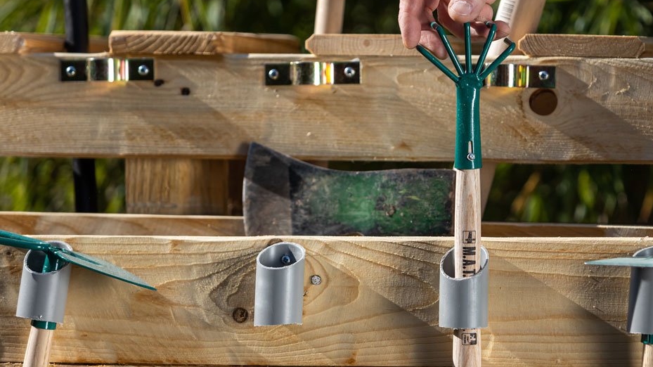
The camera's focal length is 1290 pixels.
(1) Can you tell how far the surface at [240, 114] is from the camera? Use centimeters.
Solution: 139.2 centimeters or so.
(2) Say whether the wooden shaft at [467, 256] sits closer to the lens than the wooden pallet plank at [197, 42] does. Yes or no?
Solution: yes
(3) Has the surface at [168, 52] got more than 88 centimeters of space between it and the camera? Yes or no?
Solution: yes
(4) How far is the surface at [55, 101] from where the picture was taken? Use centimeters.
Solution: Depth: 140.8 centimeters.
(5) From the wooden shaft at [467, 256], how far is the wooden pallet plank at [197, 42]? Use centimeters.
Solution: About 45.0 centimeters, straight-line.
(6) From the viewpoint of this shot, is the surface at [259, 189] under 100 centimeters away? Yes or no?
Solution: no
